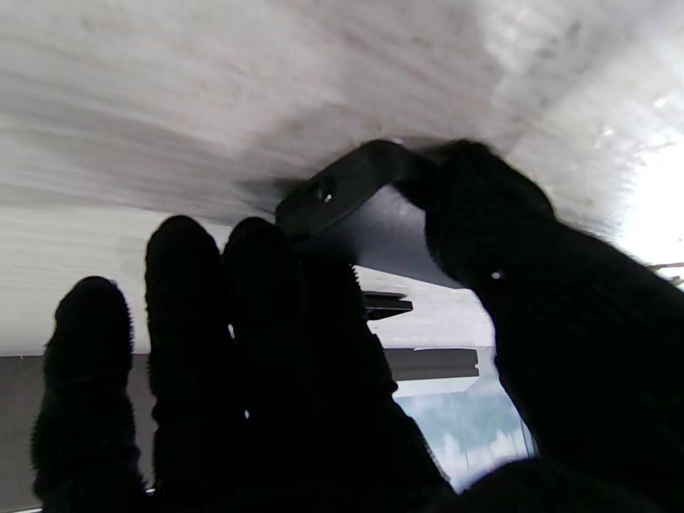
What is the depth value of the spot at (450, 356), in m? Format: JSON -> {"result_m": 0.816}
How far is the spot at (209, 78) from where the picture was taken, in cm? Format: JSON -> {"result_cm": 5.9}
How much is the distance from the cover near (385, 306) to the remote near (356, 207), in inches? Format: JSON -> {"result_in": 6.3}
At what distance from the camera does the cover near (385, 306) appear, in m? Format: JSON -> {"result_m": 0.236}
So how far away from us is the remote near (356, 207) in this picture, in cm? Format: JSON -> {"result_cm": 8.3}
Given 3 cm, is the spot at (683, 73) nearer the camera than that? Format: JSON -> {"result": false}
